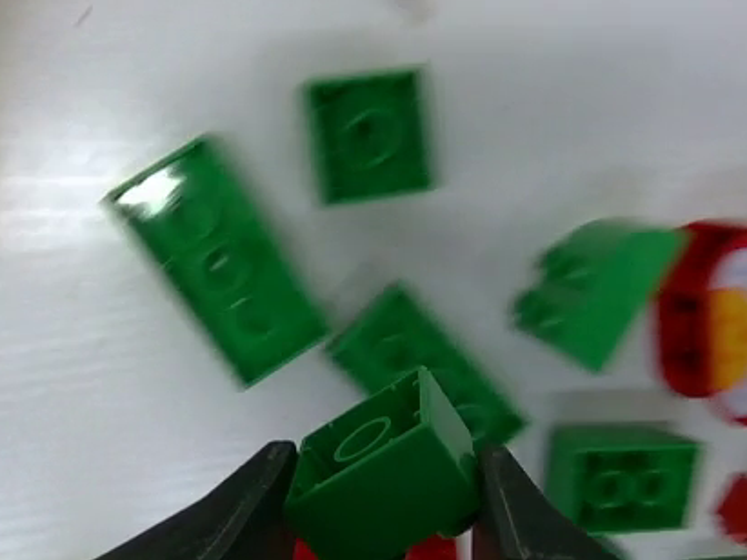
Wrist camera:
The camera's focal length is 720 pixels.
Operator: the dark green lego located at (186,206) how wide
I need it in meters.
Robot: ~0.030 m.
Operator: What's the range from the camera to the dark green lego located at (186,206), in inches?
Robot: ~7.5 in.
